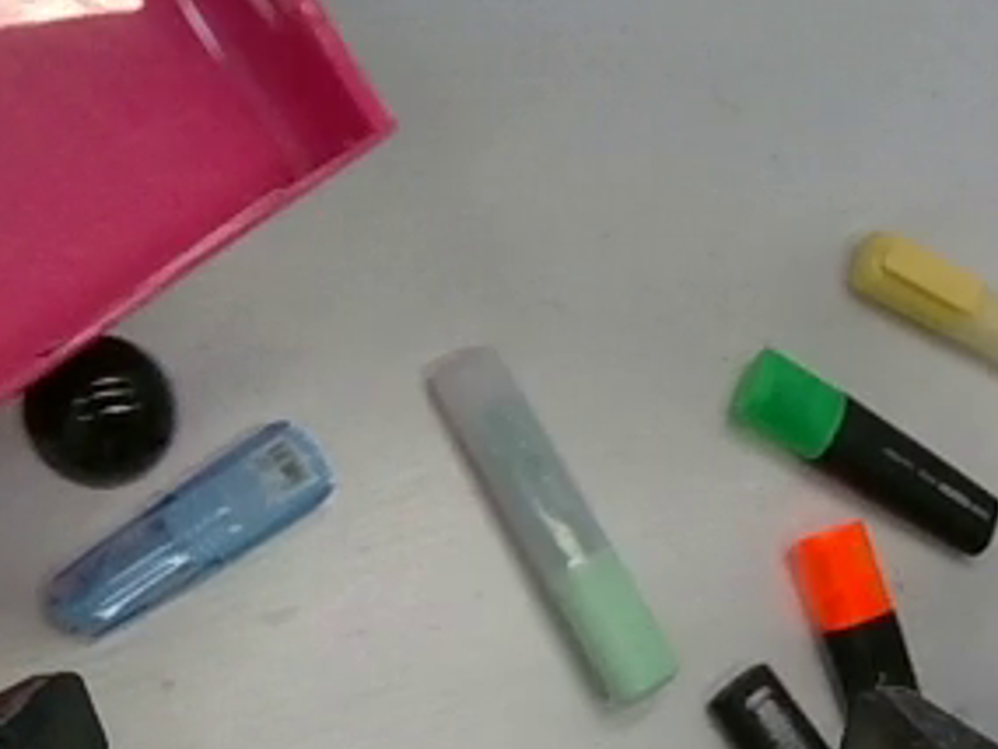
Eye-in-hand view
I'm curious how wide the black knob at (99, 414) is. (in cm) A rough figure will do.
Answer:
3 cm
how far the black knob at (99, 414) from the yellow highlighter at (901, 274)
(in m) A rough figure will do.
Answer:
0.31 m
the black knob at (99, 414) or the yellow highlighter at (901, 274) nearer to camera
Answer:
the black knob
